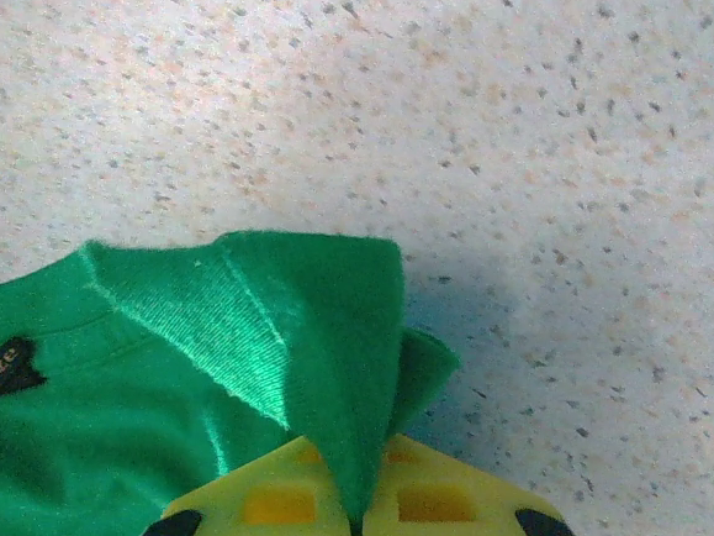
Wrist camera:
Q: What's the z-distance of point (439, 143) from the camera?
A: About 0.135m.
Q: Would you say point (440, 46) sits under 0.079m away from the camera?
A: no
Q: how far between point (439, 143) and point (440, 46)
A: Best guess: 0.027m.
